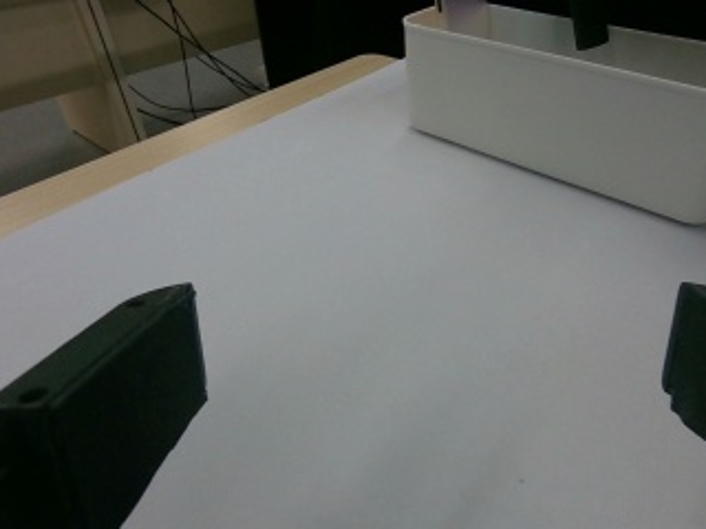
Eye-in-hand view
Which is nearer to us in this shot, the surface at [87, 36] or the surface at [627, 117]?
[A] the surface at [627, 117] [B] the surface at [87, 36]

[A]

For the log: distance between the surface at [493, 201] and the surface at [523, 433]?
[A] 2.3cm [B] 9.5cm [C] 4.7cm [D] 19.4cm

[D]

Looking at this photo, what's the depth of the surface at [204, 40]?
[A] 31.0cm [B] 53.1cm [C] 90.9cm [D] 155.9cm

[D]

How far is the surface at [523, 433] from where the picture was taken?
[A] 21.4cm [B] 11.2cm

[A]

Depth to the surface at [587, 400], please.
[A] 10.8cm [B] 5.2cm [C] 22.5cm

[C]

Of the surface at [493, 201] and the surface at [47, 294], which is a longer way from the camera?
[A] the surface at [493, 201] [B] the surface at [47, 294]

[A]

Please estimate how far the surface at [87, 36] lies from the surface at [204, 40].
[A] 66.2cm [B] 32.1cm [C] 22.3cm [D] 46.1cm

[B]

